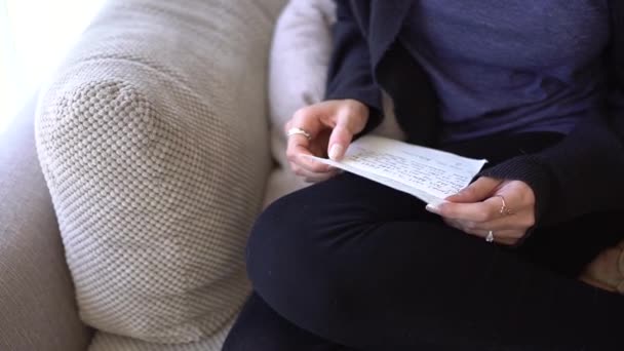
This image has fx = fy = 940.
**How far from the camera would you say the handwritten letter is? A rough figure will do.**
Roughly 107 cm from the viewpoint.

